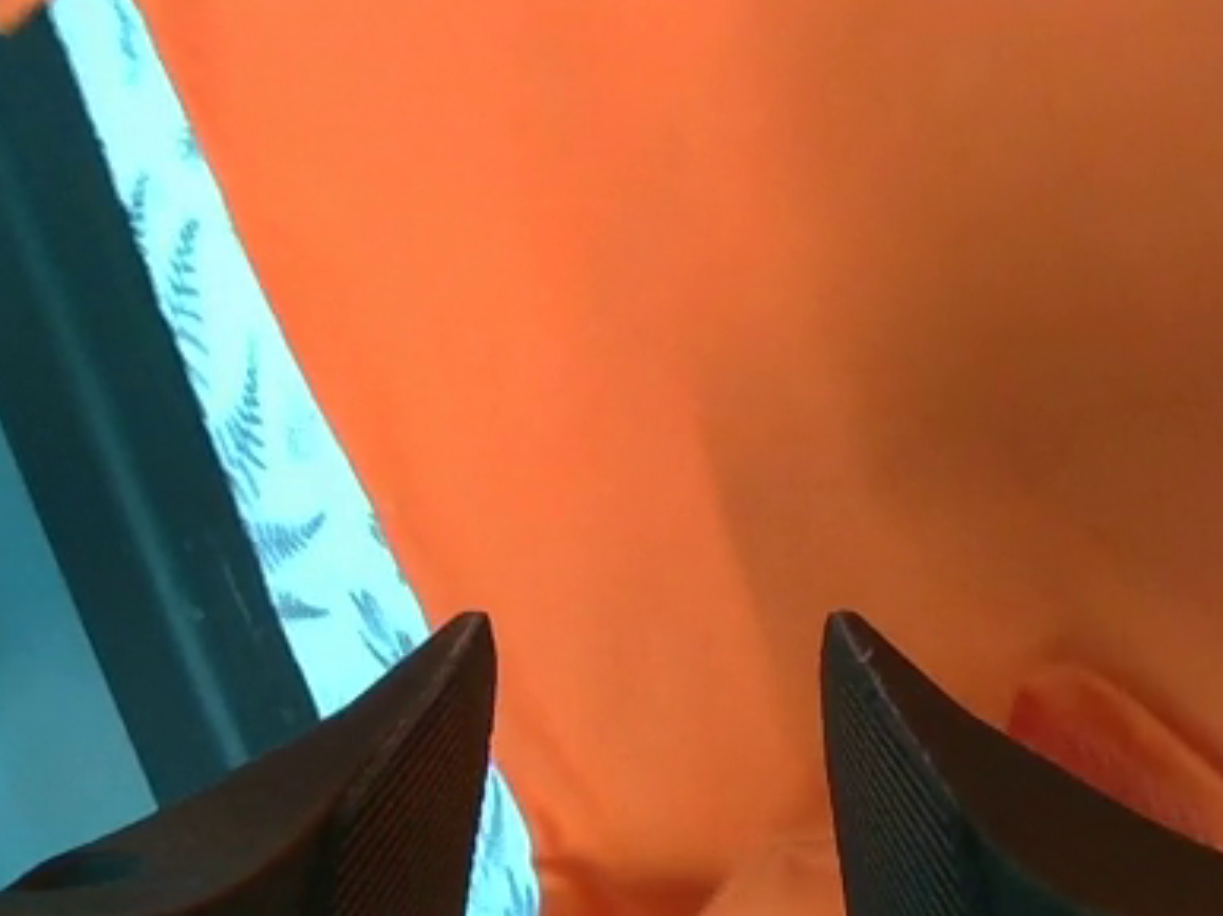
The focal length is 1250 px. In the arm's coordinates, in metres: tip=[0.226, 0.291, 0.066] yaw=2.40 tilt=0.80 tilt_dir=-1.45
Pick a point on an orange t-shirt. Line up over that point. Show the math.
Orange t-shirt: at (1034, 188)
Going straight down, the gripper lands at: (874, 504)
Error right in the picture ≈ 0.020 m
Error up in the picture ≈ 0.049 m
Picture right, in the arm's axes = (cos(yaw), sin(yaw)) = (cos(2.40), sin(2.40)) = (-0.737, 0.675)
Picture up, in the arm's axes = (-sin(yaw), cos(yaw)) = (-0.675, -0.737)
Move = error right × picture right + error up × picture up = 0.020 × (-0.737, 0.675) + 0.049 × (-0.675, -0.737) = (-0.048, -0.023) m
Goal = tip + move = (0.226, 0.291) + (-0.048, -0.023) = (0.178, 0.268) m
Length of the move = √((-0.048)² + (-0.023)²) = 0.053 m
Lined up already (within 0.02 m)? 0.053 ≥ 0.02, so no
